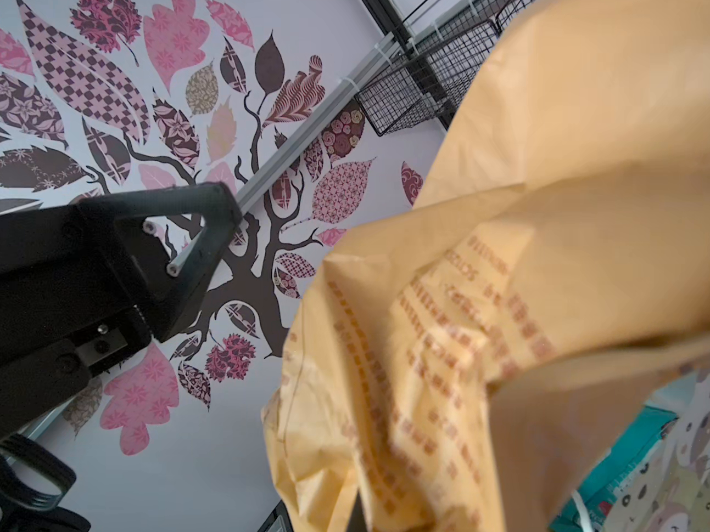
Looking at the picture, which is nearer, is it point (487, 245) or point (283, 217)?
point (487, 245)

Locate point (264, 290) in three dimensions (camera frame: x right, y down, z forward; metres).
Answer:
(-0.164, 0.043, 0.709)

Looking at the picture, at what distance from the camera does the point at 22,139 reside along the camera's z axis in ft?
1.836

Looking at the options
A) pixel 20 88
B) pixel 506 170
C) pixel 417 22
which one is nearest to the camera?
pixel 506 170

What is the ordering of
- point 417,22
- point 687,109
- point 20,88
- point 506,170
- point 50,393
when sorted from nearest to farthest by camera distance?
point 687,109 < point 506,170 < point 50,393 < point 20,88 < point 417,22

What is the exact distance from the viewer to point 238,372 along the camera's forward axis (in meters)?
0.709

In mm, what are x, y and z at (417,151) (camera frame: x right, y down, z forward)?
(136, -232, 784)

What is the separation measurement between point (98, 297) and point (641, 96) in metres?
0.202

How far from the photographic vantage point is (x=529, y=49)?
0.083 metres

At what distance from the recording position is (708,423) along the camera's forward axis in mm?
177

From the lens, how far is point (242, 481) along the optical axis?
0.740 metres

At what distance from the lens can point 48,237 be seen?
0.518 ft

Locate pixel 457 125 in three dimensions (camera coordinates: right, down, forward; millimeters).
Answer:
(32, -40, 110)

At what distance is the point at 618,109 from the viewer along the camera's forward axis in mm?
67

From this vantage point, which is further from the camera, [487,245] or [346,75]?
[346,75]

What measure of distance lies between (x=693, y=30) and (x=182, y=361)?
2.413 ft

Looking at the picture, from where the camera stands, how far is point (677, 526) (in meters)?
0.184

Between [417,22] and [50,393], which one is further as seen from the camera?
[417,22]

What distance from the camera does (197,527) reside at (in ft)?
2.369

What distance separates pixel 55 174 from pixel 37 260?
1.773 feet

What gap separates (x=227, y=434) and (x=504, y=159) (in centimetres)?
75.1

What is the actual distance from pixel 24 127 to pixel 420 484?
0.714 metres

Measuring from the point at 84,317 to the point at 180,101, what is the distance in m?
0.553
